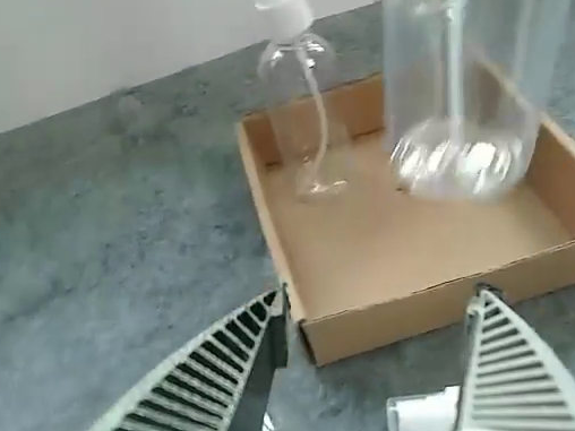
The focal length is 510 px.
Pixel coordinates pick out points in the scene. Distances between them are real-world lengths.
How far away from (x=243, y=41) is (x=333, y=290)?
27.2cm

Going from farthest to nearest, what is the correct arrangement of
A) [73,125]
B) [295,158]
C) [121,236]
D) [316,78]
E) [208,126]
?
1. [73,125]
2. [208,126]
3. [121,236]
4. [295,158]
5. [316,78]

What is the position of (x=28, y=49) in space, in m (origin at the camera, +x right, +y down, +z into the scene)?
(-0.202, -0.130, 0.408)

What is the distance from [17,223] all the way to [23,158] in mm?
75

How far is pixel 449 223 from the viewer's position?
0.275 metres

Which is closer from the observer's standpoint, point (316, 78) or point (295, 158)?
point (316, 78)

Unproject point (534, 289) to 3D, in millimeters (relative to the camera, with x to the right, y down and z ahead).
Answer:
(111, 33, 228)

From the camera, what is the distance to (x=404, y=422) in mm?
202

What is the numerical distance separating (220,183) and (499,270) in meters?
0.190

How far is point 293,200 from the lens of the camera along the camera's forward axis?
1.020 ft

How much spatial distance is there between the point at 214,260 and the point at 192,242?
0.072ft

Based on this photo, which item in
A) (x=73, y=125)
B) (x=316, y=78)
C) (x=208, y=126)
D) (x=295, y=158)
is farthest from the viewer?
(x=73, y=125)

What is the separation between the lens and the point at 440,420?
19.7 cm

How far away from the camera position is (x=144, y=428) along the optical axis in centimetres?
8.5

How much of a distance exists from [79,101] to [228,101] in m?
0.138

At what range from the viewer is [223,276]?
285 millimetres

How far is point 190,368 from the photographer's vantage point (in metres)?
0.099

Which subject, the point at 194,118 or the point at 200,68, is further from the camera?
the point at 200,68

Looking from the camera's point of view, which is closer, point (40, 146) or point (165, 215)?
point (165, 215)

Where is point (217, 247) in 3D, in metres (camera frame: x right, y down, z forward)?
(-0.041, 0.019, 0.300)

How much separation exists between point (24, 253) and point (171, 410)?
11.19 inches

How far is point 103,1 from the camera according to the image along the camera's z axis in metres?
0.400

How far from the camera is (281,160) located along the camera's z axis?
335 mm
